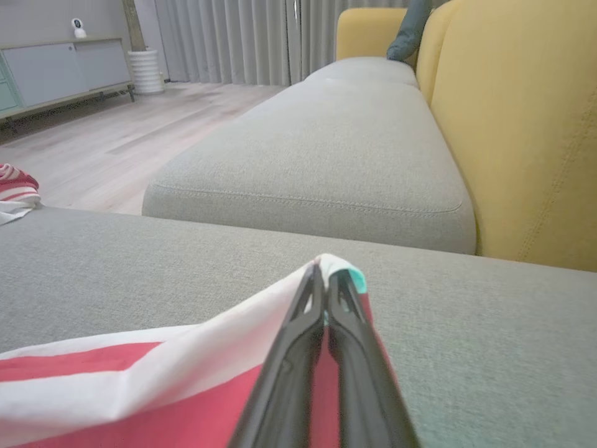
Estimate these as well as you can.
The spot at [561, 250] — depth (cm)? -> Close to 34.3 cm.
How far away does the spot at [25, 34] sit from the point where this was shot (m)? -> I'd say 2.277 m.
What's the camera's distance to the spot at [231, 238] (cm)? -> Roughly 31.5 cm from the viewpoint.
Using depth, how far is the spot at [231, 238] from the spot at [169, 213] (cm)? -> I get 24.8 cm.
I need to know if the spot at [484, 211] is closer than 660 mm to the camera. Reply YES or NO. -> YES
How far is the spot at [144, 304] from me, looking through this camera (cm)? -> The camera is 22.4 cm from the spot at [144, 304].
